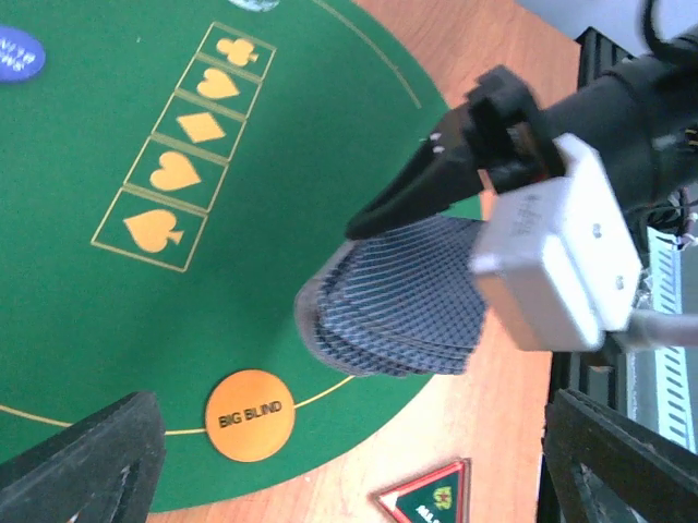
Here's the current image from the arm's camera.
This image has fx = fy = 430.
* **point (519, 199) z-depth:** 134 mm
* **spatial distance point (113, 154) to the orange chip at pixel (250, 414):** 188 mm
* **line length point (329, 178) to point (22, 227):** 199 mm
* **3D dist point (635, 454) to point (370, 234):** 152 mm
